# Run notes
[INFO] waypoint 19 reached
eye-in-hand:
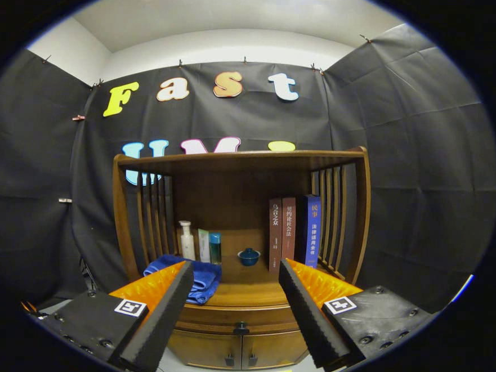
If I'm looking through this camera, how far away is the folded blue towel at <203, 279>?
37.4 cm.
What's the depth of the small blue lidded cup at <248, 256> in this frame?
55.2 cm.
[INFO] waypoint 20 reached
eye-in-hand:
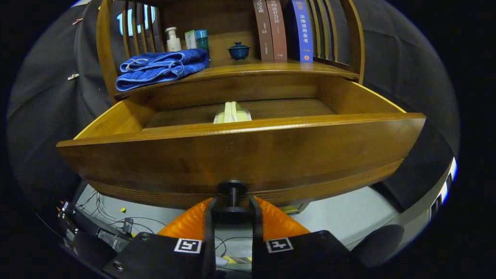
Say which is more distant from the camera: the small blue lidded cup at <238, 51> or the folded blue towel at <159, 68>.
The small blue lidded cup.
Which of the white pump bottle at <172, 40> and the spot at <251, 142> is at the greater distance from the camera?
The white pump bottle at <172, 40>.
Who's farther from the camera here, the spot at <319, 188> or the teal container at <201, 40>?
The teal container at <201, 40>.
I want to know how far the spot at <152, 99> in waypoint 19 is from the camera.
104.1 cm.
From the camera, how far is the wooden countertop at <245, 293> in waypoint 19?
39.1 cm.
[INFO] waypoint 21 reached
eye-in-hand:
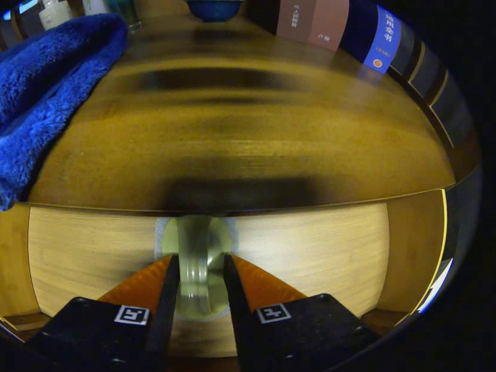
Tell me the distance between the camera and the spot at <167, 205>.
6.8 cm.
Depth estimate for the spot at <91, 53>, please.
6.8 cm.
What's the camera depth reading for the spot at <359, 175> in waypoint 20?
14.7 cm.
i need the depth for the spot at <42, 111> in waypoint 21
4.8 cm.
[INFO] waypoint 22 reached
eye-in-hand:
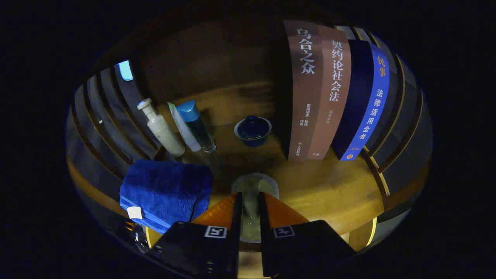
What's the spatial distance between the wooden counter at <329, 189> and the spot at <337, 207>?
4.0 cm.
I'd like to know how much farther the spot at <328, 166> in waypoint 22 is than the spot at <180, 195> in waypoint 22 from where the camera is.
6.1 cm.
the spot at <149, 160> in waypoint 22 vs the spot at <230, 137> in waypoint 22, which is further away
The spot at <230, 137> in waypoint 22.
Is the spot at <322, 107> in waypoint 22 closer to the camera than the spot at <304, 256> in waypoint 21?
No.
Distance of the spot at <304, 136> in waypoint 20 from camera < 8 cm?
No.
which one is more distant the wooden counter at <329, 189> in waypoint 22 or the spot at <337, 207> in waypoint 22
The wooden counter at <329, 189> in waypoint 22.
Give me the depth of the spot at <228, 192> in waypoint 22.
20.5 cm.
